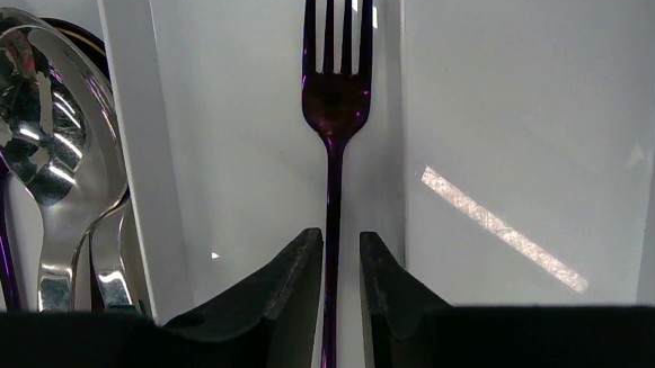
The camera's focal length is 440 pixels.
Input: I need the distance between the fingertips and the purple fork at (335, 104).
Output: 4.6 cm
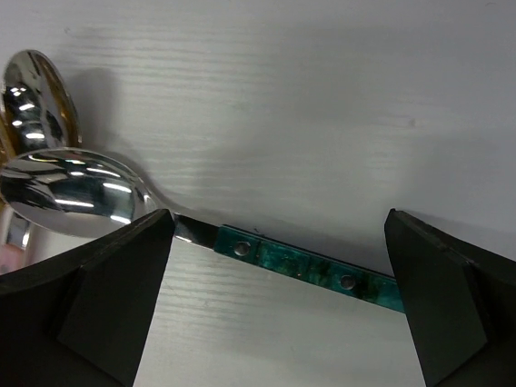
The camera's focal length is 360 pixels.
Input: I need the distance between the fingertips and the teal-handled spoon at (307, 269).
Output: 2.8 cm
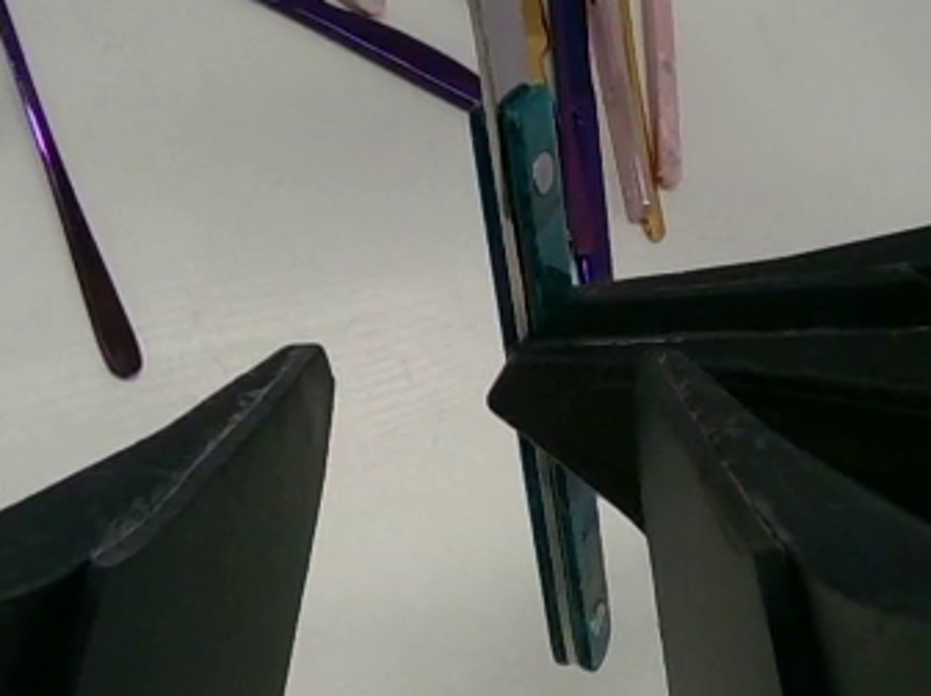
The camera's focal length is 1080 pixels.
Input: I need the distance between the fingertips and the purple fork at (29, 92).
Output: 25.2 cm
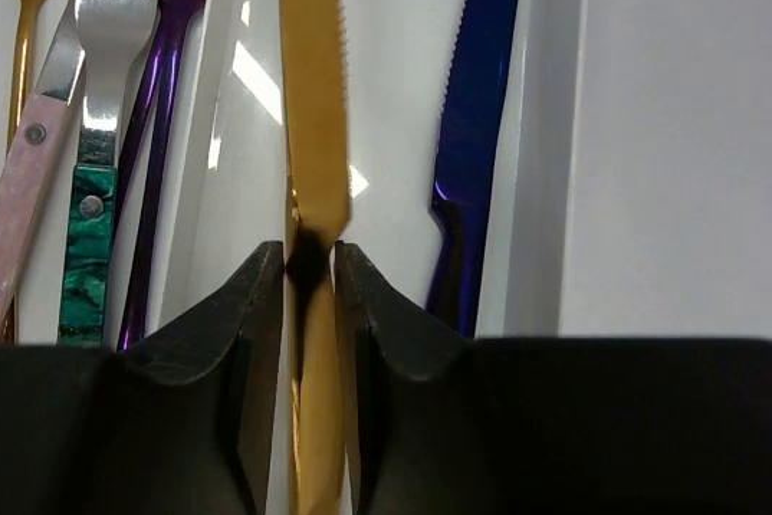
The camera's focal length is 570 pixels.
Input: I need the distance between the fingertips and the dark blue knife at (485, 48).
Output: 9.0 cm
